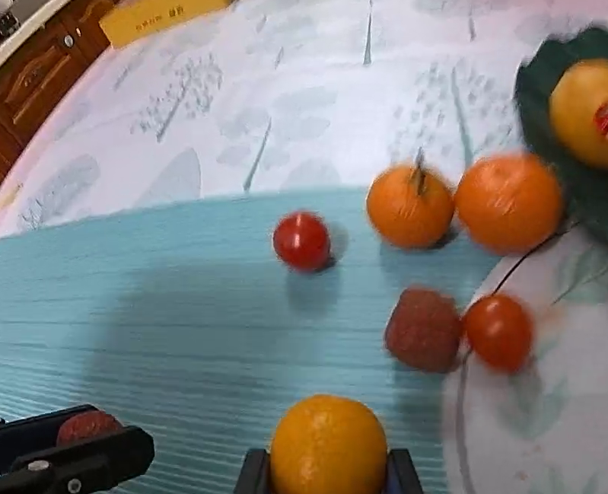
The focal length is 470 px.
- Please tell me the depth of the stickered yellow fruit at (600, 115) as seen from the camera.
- 17.8 cm
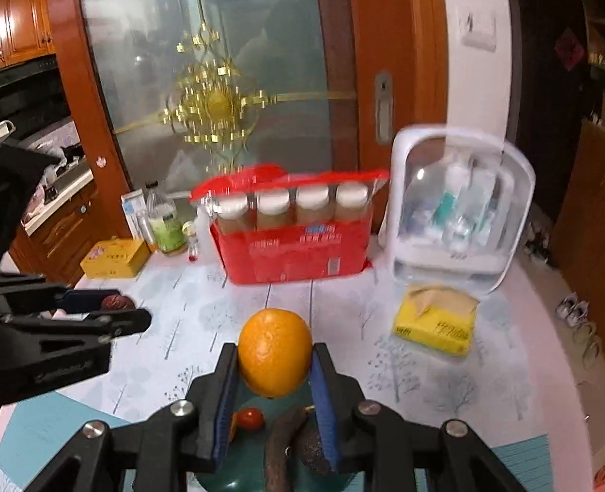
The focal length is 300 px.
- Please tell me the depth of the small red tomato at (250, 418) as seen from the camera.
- 33.9 cm
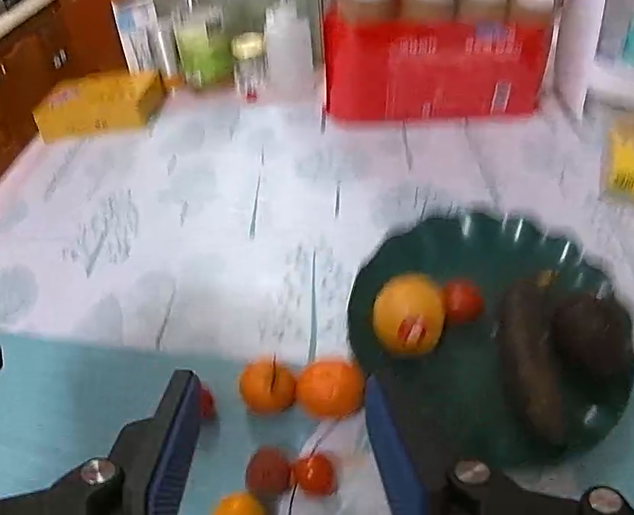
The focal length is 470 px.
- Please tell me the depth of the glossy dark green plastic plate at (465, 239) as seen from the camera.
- 40.8 cm
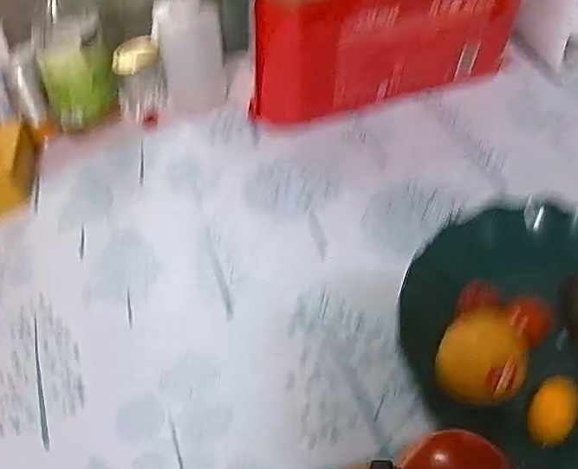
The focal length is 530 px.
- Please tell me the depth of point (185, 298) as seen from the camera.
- 40.1 cm
